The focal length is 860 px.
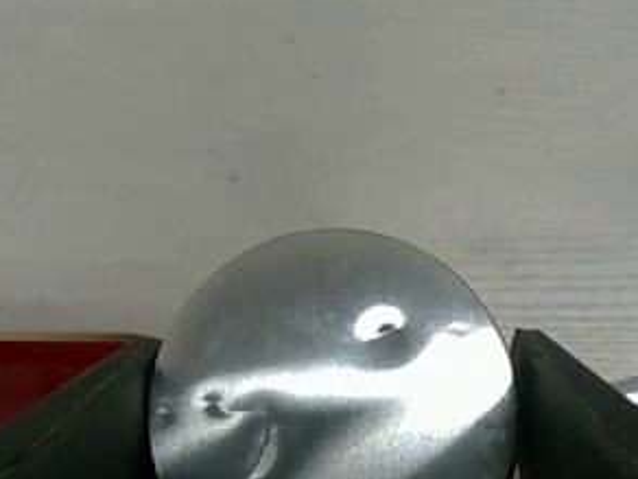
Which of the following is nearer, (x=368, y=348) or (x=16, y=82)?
(x=368, y=348)

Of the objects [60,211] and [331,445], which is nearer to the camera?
[331,445]

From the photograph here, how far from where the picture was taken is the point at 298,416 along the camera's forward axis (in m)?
0.126

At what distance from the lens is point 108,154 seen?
11.96 inches

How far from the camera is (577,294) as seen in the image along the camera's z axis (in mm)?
279

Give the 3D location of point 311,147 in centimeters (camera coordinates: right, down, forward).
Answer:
(-0.2, -3.2, 29.8)

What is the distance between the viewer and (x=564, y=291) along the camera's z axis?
0.917 ft

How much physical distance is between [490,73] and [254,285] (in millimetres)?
187

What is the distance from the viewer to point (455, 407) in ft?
0.415

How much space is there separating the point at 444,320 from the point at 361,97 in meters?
0.180

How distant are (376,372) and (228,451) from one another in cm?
2.5

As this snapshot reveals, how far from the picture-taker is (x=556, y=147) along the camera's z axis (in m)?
0.290

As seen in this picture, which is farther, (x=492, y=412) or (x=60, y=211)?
(x=60, y=211)

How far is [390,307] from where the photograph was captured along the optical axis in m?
0.132

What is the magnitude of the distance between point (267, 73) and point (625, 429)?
231 mm

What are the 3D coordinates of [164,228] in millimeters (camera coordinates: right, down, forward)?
(-52, -4, 296)

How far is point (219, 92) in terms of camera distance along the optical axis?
305 millimetres
